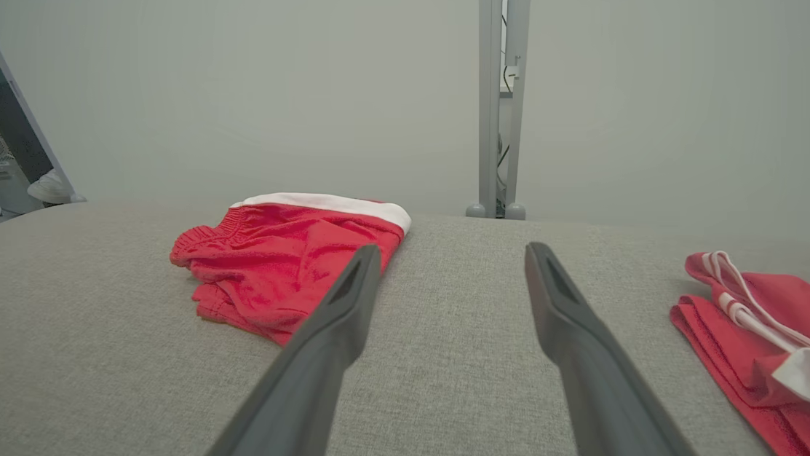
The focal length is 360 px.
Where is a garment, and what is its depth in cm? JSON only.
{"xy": [268, 260], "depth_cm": 27.9}
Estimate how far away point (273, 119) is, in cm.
66.7
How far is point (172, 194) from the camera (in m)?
0.782
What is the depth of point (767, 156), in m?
0.557
